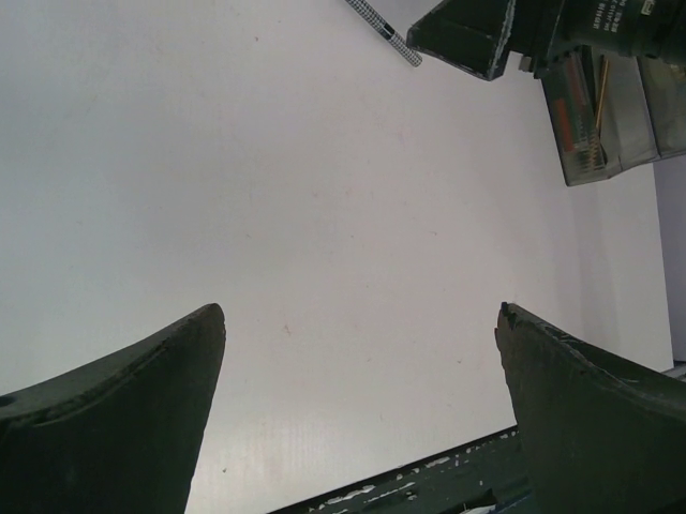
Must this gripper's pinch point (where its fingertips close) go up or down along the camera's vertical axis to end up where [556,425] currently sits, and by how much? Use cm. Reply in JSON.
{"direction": "down", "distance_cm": 2.0}

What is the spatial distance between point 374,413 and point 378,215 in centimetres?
14.7

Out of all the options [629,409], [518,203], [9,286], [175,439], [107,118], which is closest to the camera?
[629,409]

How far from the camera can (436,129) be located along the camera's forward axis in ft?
1.328

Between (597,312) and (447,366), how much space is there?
0.941 feet

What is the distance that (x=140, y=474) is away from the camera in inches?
3.74

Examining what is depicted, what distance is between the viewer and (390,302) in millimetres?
351

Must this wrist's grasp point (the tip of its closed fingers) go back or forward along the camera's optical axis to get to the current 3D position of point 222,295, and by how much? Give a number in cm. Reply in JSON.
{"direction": "forward", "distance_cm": 12.4}

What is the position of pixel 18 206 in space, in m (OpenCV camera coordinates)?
(-0.150, -0.024, 0.219)

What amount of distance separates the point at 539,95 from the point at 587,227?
0.571 ft

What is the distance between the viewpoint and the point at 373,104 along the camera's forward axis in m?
0.361

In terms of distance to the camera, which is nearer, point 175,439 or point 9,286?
point 175,439

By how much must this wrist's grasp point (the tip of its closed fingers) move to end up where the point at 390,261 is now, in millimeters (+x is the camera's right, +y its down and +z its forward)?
(32, -15, 206)

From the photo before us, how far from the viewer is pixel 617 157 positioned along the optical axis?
0.582 meters

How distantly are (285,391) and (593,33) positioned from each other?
279mm

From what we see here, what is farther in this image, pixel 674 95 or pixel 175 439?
pixel 674 95

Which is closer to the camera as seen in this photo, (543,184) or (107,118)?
(107,118)

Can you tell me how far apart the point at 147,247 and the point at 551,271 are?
41.8 cm

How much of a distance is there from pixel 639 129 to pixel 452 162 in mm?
343

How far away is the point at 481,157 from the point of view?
440 millimetres

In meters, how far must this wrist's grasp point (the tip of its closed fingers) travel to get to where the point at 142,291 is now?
0.148

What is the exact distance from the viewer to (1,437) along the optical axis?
0.060 metres

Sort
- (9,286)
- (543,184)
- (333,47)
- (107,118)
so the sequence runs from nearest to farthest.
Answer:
(9,286)
(107,118)
(333,47)
(543,184)

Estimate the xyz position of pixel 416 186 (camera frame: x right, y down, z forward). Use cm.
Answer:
(6.1, -5.8, 38.1)

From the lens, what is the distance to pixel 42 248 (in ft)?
0.730

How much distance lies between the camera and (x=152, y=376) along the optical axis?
100 mm

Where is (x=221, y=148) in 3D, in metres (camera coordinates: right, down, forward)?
(-0.073, -0.066, 0.282)
